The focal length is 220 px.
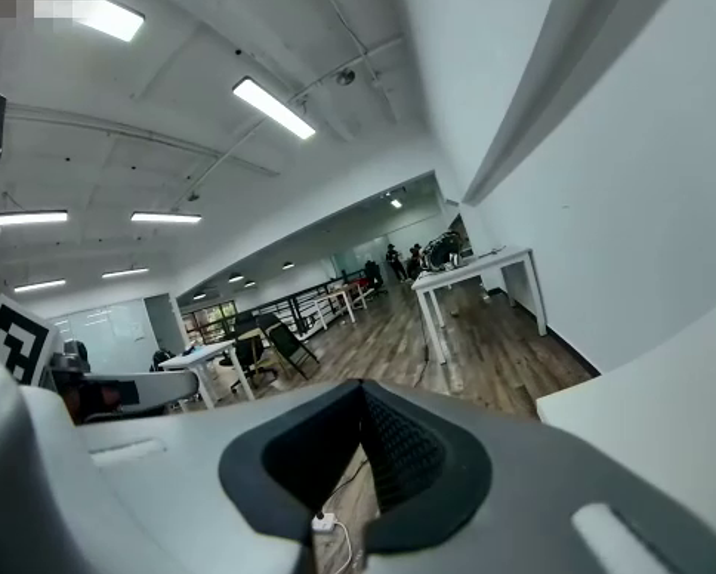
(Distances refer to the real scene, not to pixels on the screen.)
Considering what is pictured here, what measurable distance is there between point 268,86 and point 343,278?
3748 millimetres

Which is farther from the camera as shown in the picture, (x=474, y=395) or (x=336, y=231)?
(x=336, y=231)

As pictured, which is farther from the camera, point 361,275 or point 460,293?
point 361,275

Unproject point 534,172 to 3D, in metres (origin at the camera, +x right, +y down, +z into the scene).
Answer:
(1.105, -0.701, 1.055)

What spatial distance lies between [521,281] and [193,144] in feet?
15.452

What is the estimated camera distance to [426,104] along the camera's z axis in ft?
7.530

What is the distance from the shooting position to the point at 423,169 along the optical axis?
3.343m

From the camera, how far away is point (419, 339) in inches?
108.61

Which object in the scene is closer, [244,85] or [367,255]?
[244,85]

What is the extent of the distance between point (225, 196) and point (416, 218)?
14.328 ft

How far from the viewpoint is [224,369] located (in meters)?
3.853

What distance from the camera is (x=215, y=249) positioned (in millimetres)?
4884

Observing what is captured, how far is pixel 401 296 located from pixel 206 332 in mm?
4662

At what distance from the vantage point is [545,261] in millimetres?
1342

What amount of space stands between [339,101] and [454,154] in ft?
5.858

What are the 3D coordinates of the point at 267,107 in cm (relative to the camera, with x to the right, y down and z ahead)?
(-96.5, -184.5, 181.1)

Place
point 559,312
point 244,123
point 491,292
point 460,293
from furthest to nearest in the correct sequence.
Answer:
point 460,293 > point 491,292 > point 244,123 > point 559,312

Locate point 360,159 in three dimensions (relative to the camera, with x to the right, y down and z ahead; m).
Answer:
(0.029, -2.307, 3.643)

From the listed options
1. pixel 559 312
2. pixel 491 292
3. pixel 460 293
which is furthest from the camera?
pixel 460 293

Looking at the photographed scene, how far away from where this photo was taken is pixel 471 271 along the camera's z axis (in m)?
1.775

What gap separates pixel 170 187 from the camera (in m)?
3.348

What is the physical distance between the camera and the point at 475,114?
3.797ft

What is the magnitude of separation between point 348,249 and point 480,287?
2.892 m
